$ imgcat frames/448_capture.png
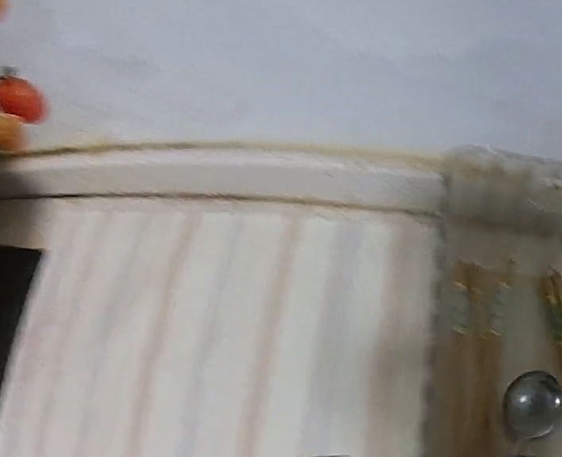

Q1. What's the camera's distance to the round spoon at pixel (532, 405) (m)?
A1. 0.237 m.

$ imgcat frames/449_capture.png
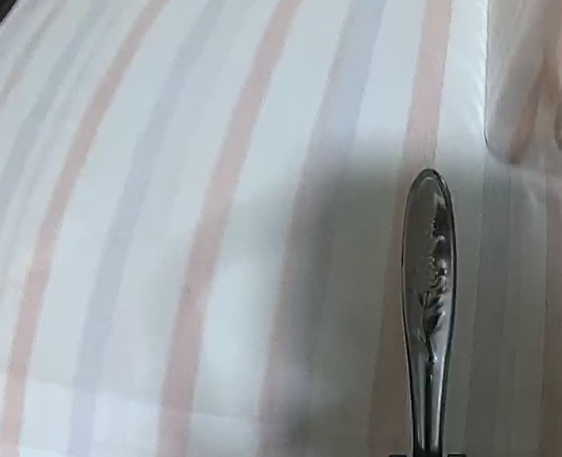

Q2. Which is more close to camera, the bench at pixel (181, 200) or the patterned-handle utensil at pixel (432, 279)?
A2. The patterned-handle utensil.

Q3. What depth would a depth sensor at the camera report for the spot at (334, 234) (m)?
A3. 0.186 m.

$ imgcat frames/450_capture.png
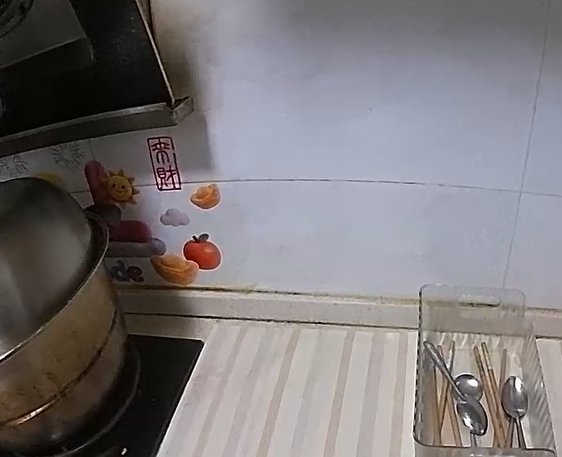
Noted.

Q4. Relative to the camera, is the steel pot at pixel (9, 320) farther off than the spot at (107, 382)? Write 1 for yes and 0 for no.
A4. 0

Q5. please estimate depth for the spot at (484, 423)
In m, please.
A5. 0.510 m.

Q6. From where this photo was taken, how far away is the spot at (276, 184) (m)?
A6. 0.625 m.

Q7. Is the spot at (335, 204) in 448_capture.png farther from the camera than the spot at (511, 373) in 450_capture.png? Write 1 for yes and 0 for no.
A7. 0

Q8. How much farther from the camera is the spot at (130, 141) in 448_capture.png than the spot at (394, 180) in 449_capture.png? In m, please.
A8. 0.170 m.

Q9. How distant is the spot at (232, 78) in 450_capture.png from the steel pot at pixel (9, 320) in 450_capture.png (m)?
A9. 0.355 m.

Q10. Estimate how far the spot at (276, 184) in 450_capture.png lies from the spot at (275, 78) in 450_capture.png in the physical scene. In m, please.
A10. 0.142 m.

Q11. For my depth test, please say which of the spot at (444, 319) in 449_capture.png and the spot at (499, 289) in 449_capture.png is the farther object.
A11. The spot at (499, 289) in 449_capture.png.

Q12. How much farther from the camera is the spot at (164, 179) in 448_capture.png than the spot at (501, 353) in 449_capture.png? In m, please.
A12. 0.216 m.

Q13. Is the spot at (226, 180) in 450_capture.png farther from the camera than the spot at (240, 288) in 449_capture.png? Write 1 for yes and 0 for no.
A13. 1

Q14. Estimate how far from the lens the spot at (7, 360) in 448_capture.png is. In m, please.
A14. 0.345 m.

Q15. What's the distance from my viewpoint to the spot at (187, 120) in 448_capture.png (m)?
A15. 0.331 m.

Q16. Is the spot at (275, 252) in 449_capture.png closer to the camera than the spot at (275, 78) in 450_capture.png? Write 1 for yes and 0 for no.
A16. 1

